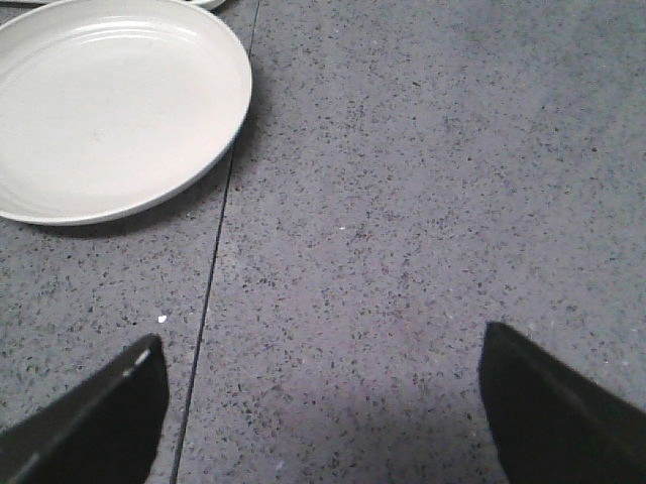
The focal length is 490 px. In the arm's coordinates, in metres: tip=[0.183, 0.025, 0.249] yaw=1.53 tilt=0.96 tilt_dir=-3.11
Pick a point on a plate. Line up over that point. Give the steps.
Plate: pixel (126, 93)
Spot straight below the gripper: (359, 461)
Offset right in the image ≈ -0.144 m
Offset up in the image ≈ 0.235 m
Image right, in the arm's axes = (cos(yaw), sin(yaw)) = (cos(1.53), sin(1.53)) = (0.041, 0.999)
Image up, in the arm's axes = (-sin(yaw), cos(yaw)) = (-0.999, 0.041)
Move = offset right × image right + offset up × image up = -0.144 × (0.041, 0.999) + 0.235 × (-0.999, 0.041) = (-0.241, -0.134) m
New position = tip + move = (0.183, 0.025) + (-0.241, -0.134) = (-0.058, -0.109) m
Length of the move = √((-0.241)² + (-0.134)²) = 0.276 m
Lined up already (within 0.02 m)? 0.276 ≥ 0.02, so no
